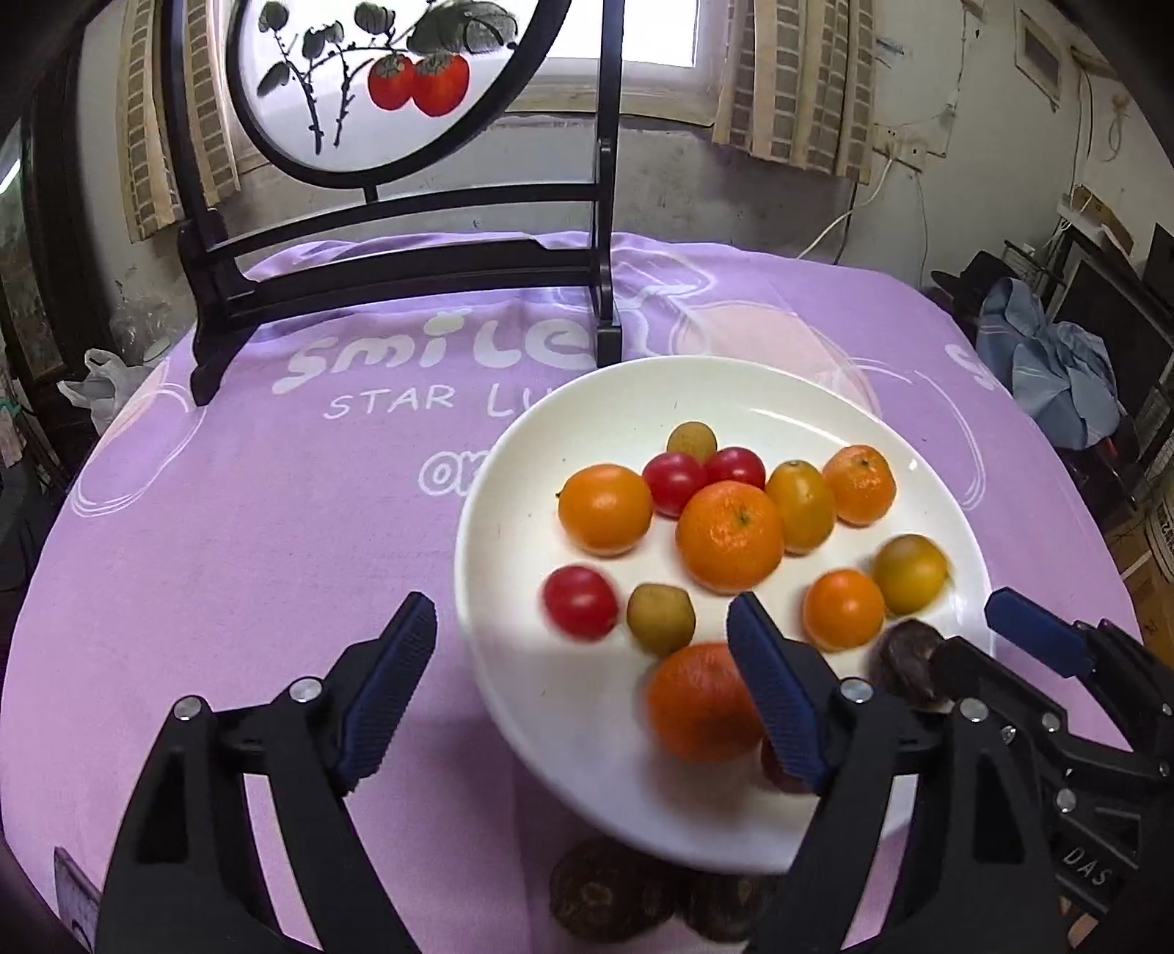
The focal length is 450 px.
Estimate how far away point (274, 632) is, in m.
0.16
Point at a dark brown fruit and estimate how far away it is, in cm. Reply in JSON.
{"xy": [902, 654], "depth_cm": 13.9}
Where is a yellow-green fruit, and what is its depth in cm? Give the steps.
Location: (662, 621)
Edges: (626, 620), (695, 620)
Apparent size = 695 - 626 = 69 px
Physical size ≈ 2.5 cm
Depth = focal length × physical size / apparent size = 450 × 2.5 / 69 = 16.3 cm
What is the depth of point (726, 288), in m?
0.36
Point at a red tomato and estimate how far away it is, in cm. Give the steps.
Location: (580, 601)
Edges: (551, 572), (610, 631)
Apparent size = √((610 - 551)² + (631 - 572)²) = 83 px
Physical size ≈ 3.0 cm
Depth = focal length × physical size / apparent size = 450 × 3.0 / 83 = 16.3 cm
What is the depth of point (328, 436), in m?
0.24
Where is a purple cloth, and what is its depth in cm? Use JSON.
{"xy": [230, 541], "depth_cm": 19.0}
